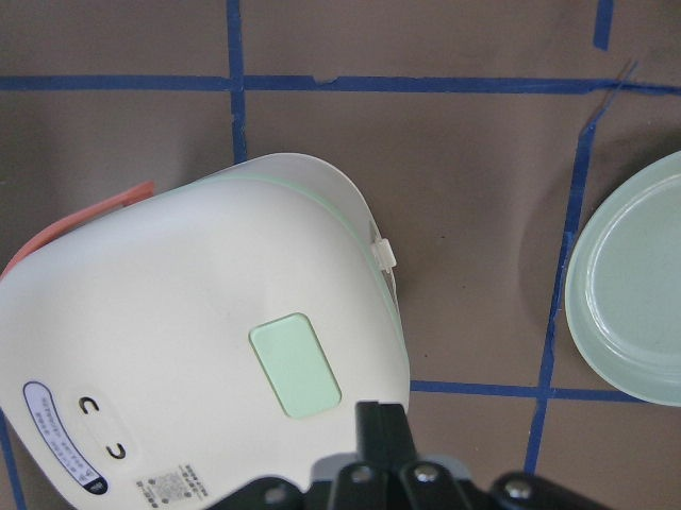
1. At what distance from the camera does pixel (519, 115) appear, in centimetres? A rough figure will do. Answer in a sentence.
From where the picture was taken, pixel (519, 115) is about 34 cm away.
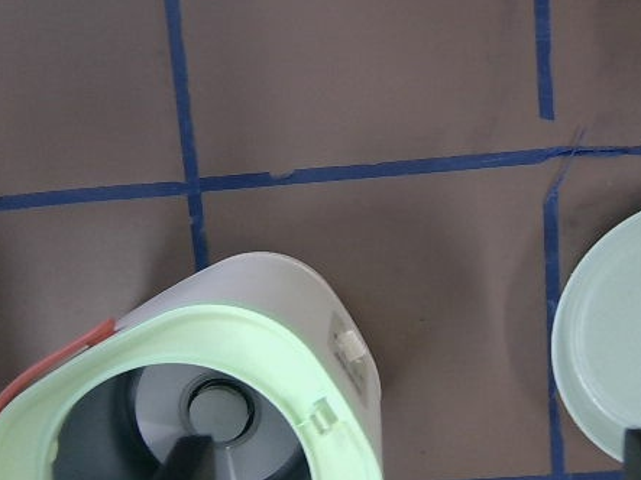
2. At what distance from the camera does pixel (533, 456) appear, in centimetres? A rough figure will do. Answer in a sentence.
From where the picture was taken, pixel (533, 456) is about 49 cm away.
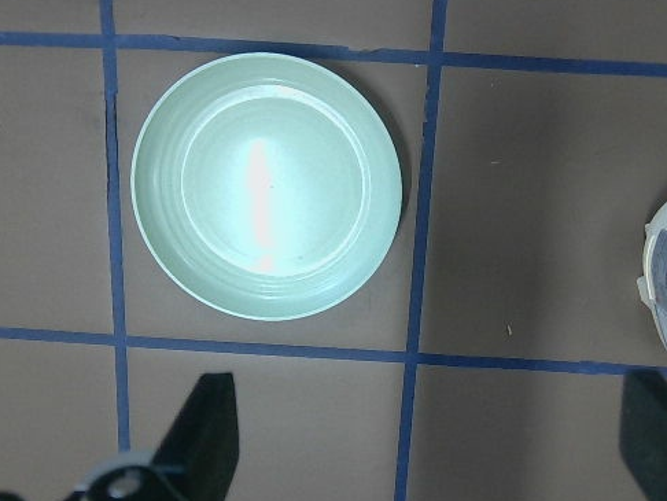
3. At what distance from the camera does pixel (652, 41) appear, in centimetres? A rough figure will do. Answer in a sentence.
From where the picture was taken, pixel (652, 41) is about 45 cm away.
